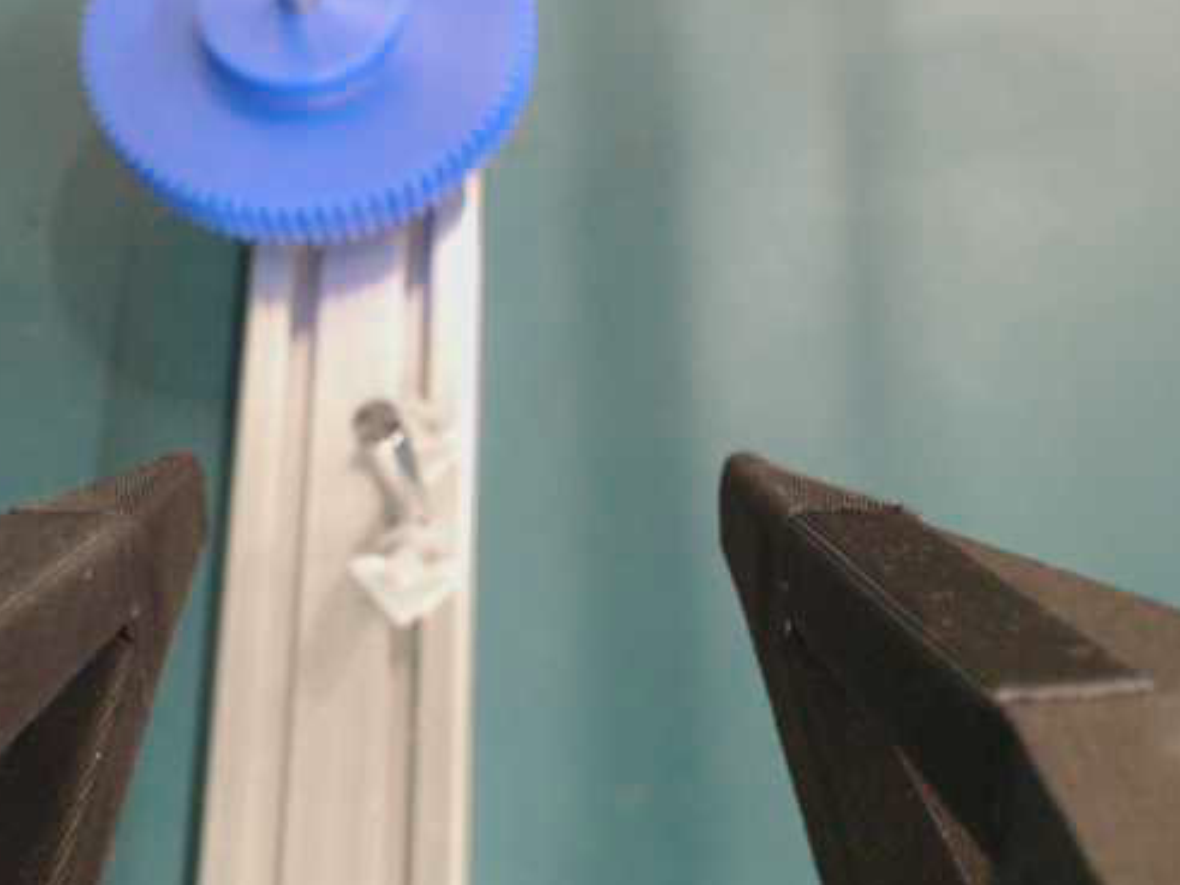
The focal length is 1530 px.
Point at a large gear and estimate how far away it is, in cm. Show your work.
Location: (279, 114)
Endpoints: (82, 52), (534, 52)
Size in the image = 534 - 82 = 452 px
Real size ≈ 12.3 cm
Distance from the camera = focal length * real size / size in the image = 1530 * 12.3 / 452 = 41.6 cm
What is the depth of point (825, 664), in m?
0.14
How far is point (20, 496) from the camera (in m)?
0.42
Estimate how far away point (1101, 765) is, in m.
0.09
